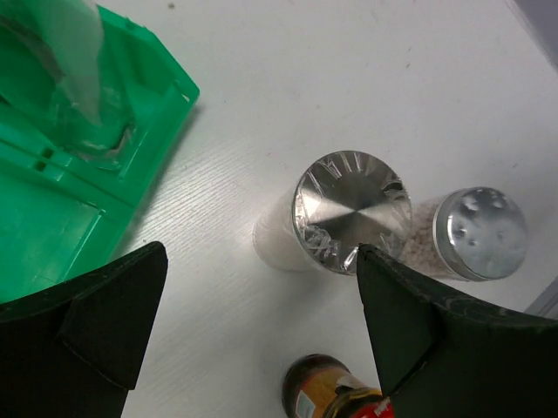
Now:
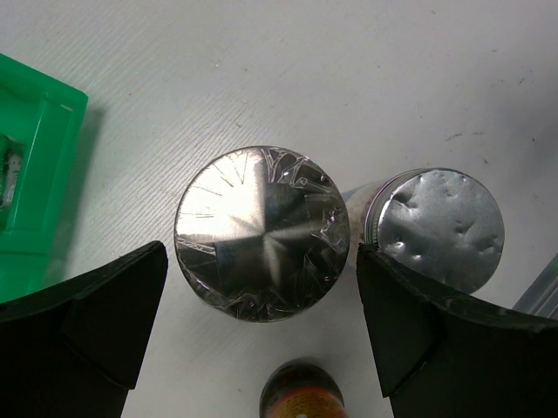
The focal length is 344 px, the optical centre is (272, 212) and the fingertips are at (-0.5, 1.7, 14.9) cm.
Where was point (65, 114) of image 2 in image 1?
[182, 102]
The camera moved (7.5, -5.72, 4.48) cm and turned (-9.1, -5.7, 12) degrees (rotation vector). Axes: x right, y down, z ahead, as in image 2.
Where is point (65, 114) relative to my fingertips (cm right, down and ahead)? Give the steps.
Same point in image 1: (182, 102)
Lens distortion: small
Corrected for the turn = (182, 102) rotated by (9.1, 5.7, -12) degrees = (186, 61)
Disparity in x = 186 - 65 = 121 px
Pixels from centre = 186 - 272 = -86 px
Depth = (focal length · move right - pixels from centre · move ahead) / disparity = (344 · 7.5 - (-86) · 4.48) / 121 = (2580 - (-385.28)) / 121 = 2965.28 / 121 = 24.5 cm
Right of the camera ≈ -14.9 cm
Down from the camera ≈ -7.1 cm
Offset = (right, down, depth) - fingertips = (-14.9, -7.1, 24.5) - (-0.5, 1.7, 14.9) = (-14.4, -8.8, 9.6) cm
If I closed now, would that point be between the fingertips? no
